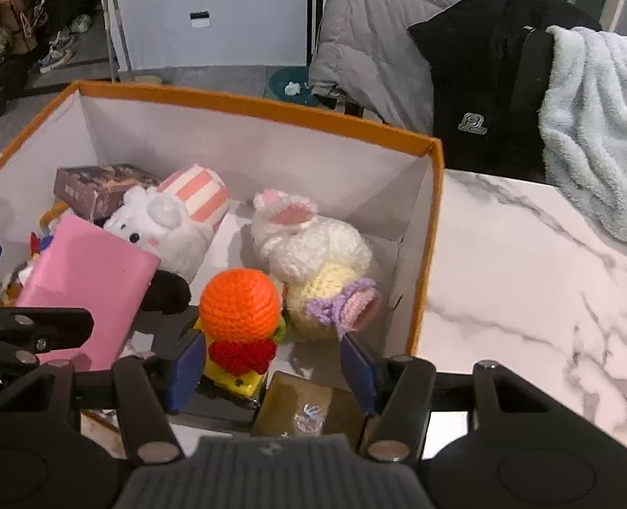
1. Which is closer: pixel 349,215, pixel 335,232?
Pixel 335,232.
2. Range to pixel 470,173? Give it in cm.
Around 37.8 centimeters.
3. How much extra distance from the camera does pixel 116,13 have compared with pixel 497,233? Give it in cm.
Around 99.7 centimeters.
